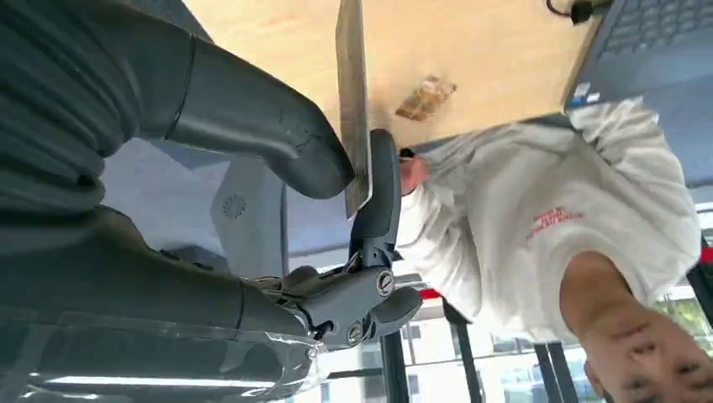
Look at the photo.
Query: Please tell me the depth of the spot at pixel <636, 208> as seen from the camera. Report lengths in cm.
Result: 69.4 cm
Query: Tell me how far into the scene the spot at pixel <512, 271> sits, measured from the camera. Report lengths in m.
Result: 0.757 m
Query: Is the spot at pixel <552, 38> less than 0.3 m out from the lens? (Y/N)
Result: N
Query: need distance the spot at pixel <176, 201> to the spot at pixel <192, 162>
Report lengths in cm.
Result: 51.9 cm
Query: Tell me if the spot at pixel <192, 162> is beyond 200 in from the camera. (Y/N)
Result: N
